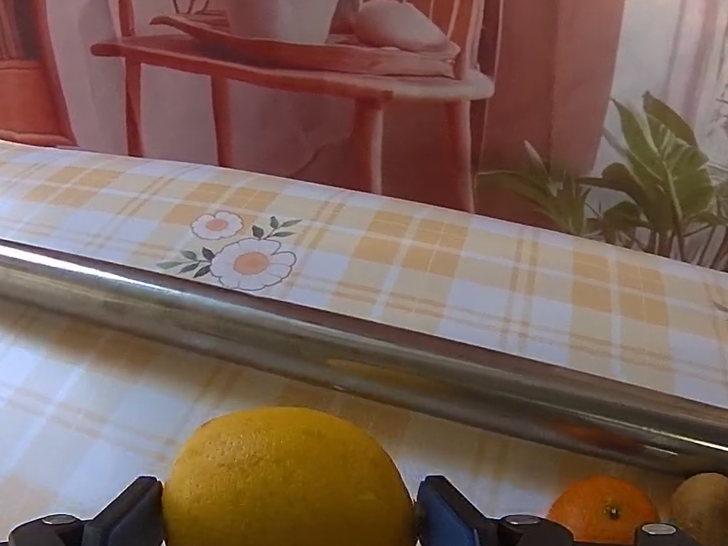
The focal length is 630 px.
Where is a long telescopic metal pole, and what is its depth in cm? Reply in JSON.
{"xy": [405, 357], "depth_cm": 21.3}
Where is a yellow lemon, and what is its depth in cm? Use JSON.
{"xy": [289, 512], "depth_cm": 11.8}
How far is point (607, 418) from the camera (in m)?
0.188
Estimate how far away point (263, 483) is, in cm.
12.0
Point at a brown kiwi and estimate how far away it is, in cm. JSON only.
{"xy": [709, 508], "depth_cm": 16.1}
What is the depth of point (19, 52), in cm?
72.4
